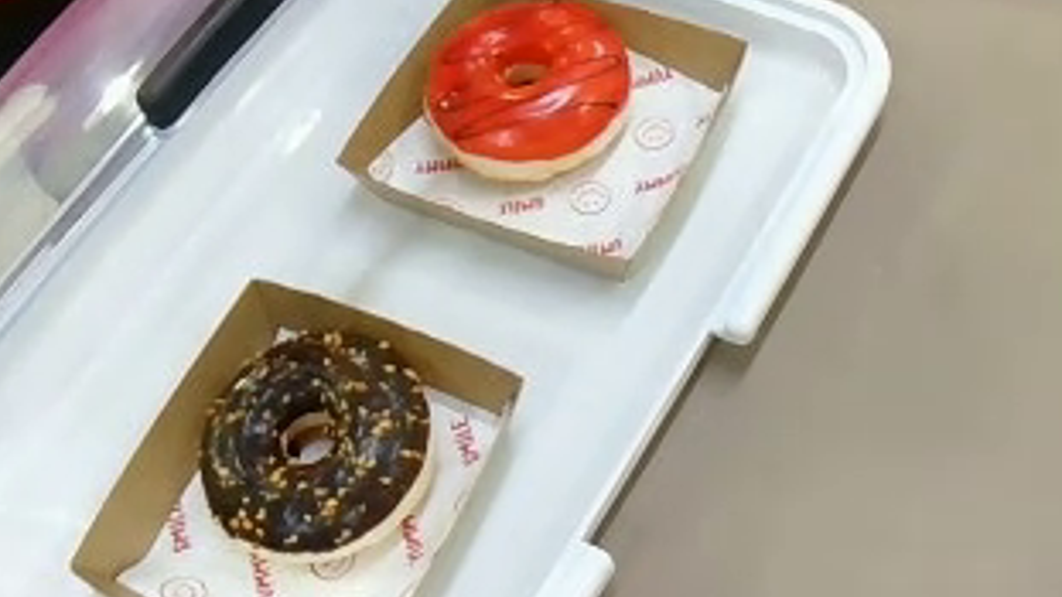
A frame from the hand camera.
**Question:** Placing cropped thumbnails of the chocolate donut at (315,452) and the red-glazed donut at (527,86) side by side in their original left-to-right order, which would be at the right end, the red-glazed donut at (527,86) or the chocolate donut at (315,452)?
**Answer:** the red-glazed donut

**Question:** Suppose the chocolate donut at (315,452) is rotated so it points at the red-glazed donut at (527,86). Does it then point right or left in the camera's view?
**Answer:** right

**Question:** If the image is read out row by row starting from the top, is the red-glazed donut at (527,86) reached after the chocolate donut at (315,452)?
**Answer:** no

